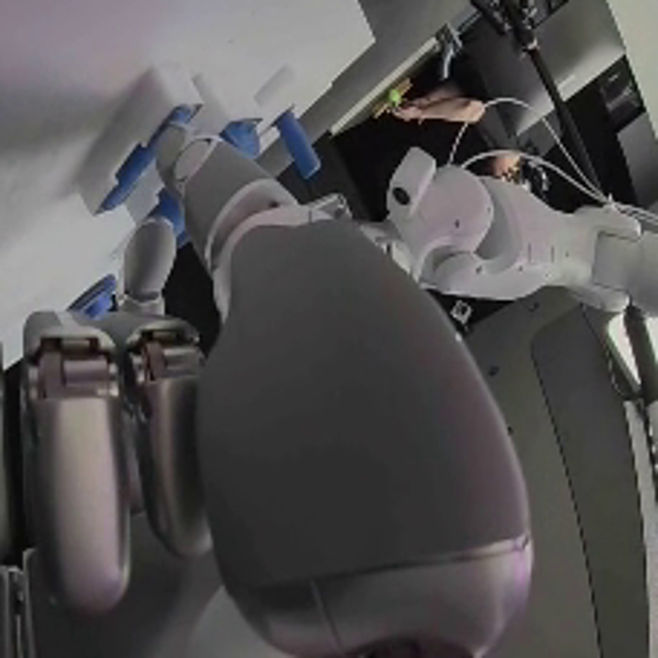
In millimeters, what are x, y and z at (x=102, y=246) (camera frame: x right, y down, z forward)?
(-150, -43, 224)

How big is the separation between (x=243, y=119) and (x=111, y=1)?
0.089 meters

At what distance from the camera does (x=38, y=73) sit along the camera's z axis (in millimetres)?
63

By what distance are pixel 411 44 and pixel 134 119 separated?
1.796 feet

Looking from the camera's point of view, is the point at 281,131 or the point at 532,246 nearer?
the point at 281,131

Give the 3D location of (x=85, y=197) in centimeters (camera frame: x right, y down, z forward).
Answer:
(-9.4, -4.1, 12.5)

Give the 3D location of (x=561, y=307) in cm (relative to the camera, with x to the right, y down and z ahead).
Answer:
(154.6, -7.7, 240.0)

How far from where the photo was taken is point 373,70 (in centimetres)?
50.8

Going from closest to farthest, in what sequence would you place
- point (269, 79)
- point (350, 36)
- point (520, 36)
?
point (269, 79), point (350, 36), point (520, 36)

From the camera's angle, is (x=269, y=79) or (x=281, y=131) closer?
(x=269, y=79)

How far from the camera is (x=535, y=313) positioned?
253.9 centimetres

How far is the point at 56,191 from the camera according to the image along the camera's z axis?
0.114 metres

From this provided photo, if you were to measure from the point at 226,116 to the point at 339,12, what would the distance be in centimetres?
10.4

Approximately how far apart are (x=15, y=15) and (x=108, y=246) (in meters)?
0.210

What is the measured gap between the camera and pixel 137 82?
10.2 centimetres

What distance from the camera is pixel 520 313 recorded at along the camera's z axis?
103.88 inches

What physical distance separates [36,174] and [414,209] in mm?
354

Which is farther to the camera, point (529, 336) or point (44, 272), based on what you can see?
point (529, 336)

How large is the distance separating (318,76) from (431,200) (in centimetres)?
17.2

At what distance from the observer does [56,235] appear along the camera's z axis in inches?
5.72

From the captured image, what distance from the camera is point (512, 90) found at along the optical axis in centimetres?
134.7

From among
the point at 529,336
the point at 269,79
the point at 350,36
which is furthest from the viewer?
the point at 529,336

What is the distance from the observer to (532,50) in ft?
2.375
